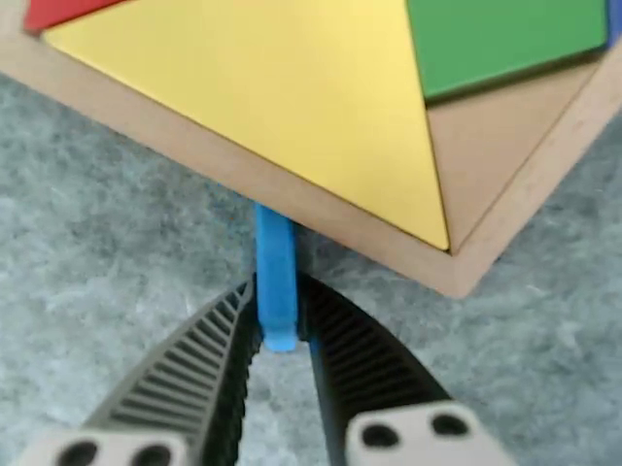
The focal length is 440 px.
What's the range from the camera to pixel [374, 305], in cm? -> Its depth is about 12.3 cm.
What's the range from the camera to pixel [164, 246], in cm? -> Its depth is about 11.5 cm.
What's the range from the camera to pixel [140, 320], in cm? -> Its depth is about 12.5 cm.
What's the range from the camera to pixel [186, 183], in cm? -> Its depth is about 10.8 cm.
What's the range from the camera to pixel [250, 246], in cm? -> Its depth is about 11.5 cm.
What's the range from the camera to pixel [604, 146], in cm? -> Its depth is about 10.5 cm.
